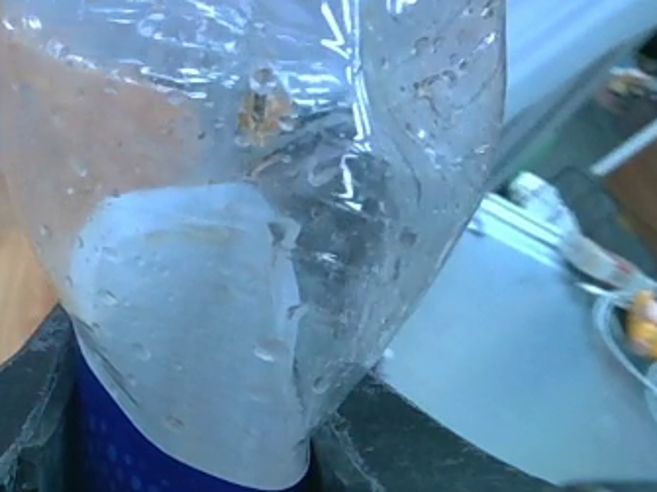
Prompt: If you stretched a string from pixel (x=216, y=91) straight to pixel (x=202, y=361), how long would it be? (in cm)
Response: 2.6 centimetres

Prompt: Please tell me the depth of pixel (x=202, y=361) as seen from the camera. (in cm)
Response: I'd estimate 8.0 centimetres.

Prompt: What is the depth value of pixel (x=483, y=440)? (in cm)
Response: Roughly 60.7 centimetres.

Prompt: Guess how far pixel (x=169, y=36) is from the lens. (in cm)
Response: About 7.9 centimetres.

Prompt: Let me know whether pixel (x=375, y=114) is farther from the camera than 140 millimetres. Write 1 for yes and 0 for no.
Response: 0

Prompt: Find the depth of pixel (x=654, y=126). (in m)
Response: Depth: 3.961 metres.

